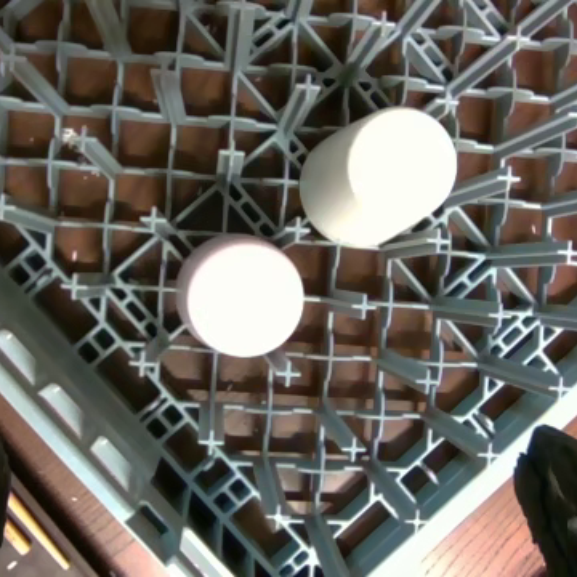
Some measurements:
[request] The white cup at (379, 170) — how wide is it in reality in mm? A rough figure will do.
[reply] 61 mm
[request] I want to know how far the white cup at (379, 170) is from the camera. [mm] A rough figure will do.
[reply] 258 mm
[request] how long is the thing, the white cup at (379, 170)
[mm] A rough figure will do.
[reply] 90 mm
